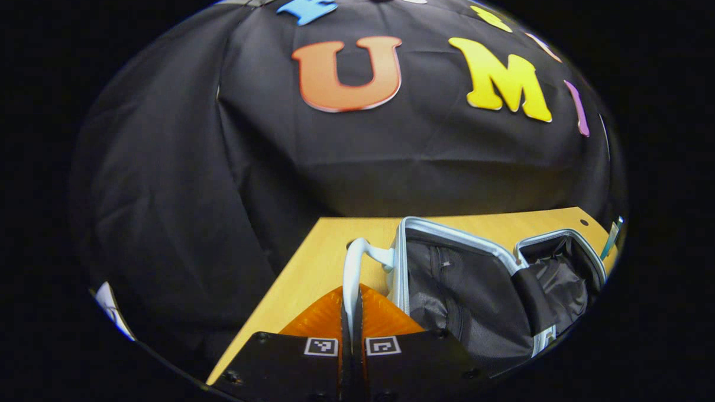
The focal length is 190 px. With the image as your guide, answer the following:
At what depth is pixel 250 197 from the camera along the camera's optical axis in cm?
47.3

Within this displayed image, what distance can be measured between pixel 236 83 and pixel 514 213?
943mm

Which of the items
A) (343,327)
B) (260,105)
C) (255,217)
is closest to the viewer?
(343,327)

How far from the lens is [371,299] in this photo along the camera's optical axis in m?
0.112

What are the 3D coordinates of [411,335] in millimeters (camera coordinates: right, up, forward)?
(25, -70, 62)

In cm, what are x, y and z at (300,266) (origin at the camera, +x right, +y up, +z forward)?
(-10.6, -13.7, 31.6)

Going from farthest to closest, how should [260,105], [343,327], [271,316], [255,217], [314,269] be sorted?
[255,217] > [260,105] > [314,269] > [271,316] > [343,327]

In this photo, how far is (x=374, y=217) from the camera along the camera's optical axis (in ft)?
1.618

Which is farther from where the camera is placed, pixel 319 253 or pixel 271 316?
pixel 319 253

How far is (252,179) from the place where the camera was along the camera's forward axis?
46.4cm

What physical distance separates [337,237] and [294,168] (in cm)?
23.3

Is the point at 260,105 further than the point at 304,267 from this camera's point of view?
Yes

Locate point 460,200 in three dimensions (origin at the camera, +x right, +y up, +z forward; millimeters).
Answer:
(273, 4, 440)

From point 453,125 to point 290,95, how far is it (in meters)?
0.416

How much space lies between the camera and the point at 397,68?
33.8cm

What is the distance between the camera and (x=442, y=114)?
1.202ft

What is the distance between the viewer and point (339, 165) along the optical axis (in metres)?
0.450

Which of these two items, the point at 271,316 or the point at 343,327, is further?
the point at 271,316

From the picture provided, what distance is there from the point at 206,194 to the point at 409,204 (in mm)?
530

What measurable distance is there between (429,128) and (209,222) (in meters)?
0.604

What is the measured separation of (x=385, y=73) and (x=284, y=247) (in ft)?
2.073

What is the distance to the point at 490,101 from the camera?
0.320 m

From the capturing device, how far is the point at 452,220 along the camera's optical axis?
1.461 ft
